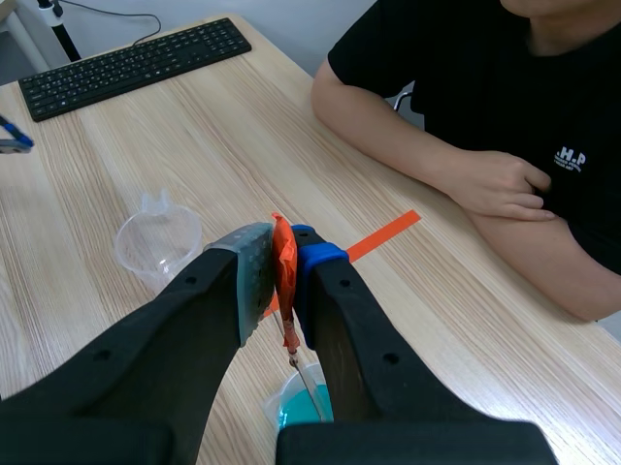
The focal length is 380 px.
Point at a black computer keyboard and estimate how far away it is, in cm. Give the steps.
Position in the image: (54, 92)
Opposite edges: (26, 101), (238, 31)
Apparent span = √((238 − 26)² + (101 − 31)²) = 223 px
True span ≈ 41.4 cm
Depth = focal length × true span / apparent span = 380 × 41.4 / 223 = 70.5 cm
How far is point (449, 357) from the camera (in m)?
0.44
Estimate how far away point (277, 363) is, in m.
0.43
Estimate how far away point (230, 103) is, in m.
0.68
